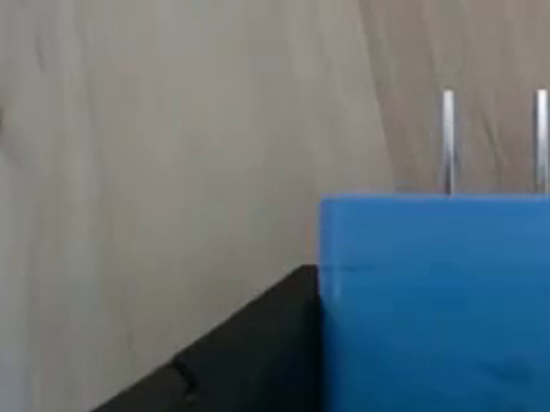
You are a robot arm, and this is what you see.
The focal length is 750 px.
Input: Give me the depth of the spot at <401, 275>. Report lengths in meters.
Output: Approximately 0.090 m.
Input: What distance separates the spot at <166, 24> from the camera? Report lengths in meters.
Output: I'd say 0.130 m.
Input: So how far away from us is the spot at <189, 58> in this picture? Report lengths in meters.
Output: Somewhere near 0.128 m.
Input: How far from the camera would you say the spot at <482, 107> is? Report lengths in meters.
Output: Approximately 0.115 m.
Input: Give the depth of the spot at <231, 208> relative to the camera. Report lengths in meters.
Output: Depth: 0.125 m.
Input: Give me the range from the camera to the spot at <182, 378>. Report lengths in meters.
Output: Estimated at 0.074 m.
